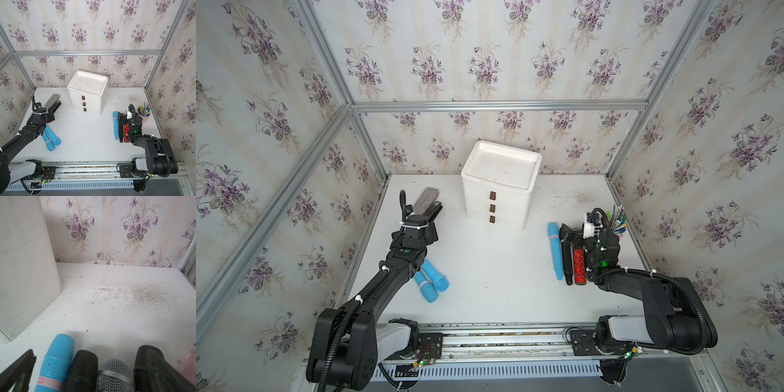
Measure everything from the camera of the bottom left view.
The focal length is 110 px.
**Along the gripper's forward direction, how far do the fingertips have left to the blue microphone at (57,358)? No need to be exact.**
0.04 metres

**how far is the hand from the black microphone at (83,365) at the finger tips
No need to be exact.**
0.08 metres

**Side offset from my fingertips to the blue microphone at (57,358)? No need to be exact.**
left 0.05 metres

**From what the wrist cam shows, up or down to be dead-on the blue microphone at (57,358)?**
down

